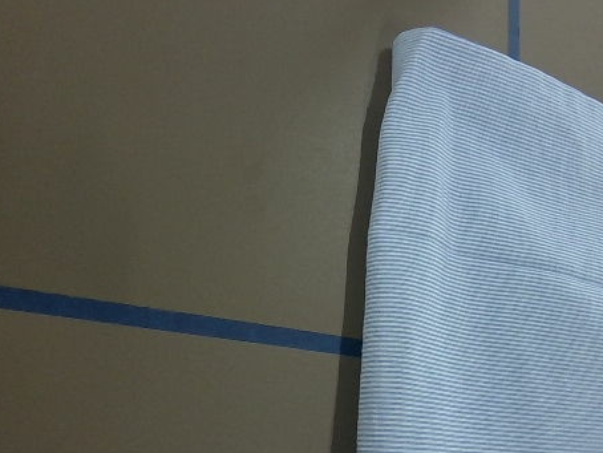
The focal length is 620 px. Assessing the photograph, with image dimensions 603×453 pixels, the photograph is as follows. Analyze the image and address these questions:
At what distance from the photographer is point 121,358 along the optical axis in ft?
0.95

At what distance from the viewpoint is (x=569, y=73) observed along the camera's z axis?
17.61 inches

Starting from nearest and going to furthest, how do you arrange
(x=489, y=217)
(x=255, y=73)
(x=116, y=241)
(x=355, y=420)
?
(x=116, y=241) → (x=355, y=420) → (x=255, y=73) → (x=489, y=217)

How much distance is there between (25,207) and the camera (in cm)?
29.3

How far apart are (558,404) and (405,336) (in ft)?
0.38

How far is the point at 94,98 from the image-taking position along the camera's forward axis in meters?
0.32

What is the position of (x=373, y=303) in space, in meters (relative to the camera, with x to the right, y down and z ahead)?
(0.039, 0.042, 0.334)

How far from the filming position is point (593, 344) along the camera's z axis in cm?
38.7

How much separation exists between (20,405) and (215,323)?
3.65 inches

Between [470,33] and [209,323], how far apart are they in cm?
26.8

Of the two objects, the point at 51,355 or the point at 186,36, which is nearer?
the point at 51,355

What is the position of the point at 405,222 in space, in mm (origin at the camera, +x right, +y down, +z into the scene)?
(60, -2, 352)

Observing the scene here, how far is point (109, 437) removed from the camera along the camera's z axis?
280mm

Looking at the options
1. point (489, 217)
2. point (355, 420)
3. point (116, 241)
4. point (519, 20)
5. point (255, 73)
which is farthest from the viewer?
point (519, 20)

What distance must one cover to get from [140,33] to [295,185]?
114 mm

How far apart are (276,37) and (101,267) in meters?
0.17

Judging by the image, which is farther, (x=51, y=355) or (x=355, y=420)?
(x=355, y=420)

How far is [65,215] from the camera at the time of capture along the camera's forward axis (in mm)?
298

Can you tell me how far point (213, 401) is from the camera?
300 mm

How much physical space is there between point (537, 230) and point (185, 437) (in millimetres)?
251

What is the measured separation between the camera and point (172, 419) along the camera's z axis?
29.1cm

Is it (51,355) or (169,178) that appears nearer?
(51,355)

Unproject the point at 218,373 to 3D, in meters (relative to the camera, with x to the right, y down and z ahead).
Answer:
(-0.041, 0.073, 0.304)
